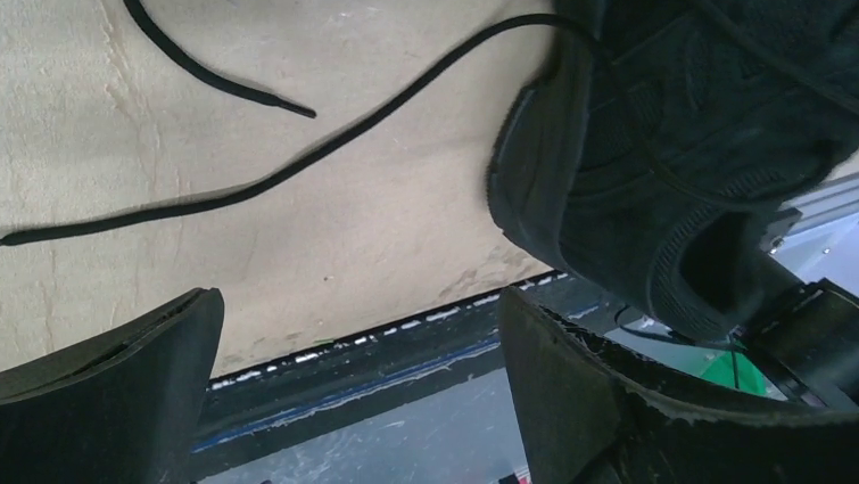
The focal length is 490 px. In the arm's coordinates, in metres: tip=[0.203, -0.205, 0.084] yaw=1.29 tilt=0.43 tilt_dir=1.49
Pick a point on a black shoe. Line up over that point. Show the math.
Black shoe: at (750, 139)
Spot straight below the gripper: (289, 165)
Offset right in the image ≈ 0.122 m
Offset up in the image ≈ 0.037 m
Image right, in the arm's axes = (cos(yaw), sin(yaw)) = (cos(1.29), sin(1.29)) = (0.277, 0.961)
Image up, in the arm's axes = (-sin(yaw), cos(yaw)) = (-0.961, 0.277)
Move = offset right · image right + offset up · image up = 0.122 · (0.277, 0.961) + 0.037 · (-0.961, 0.277) = (-0.002, 0.127) m
Target = tip + move = (0.203, -0.205) + (-0.002, 0.127) = (0.201, -0.078) m
Length of the move = √((-0.002)² + 0.127²) = 0.127 m
Lined up to begin with (within 0.02 m)? 0.127 ≥ 0.02, so no
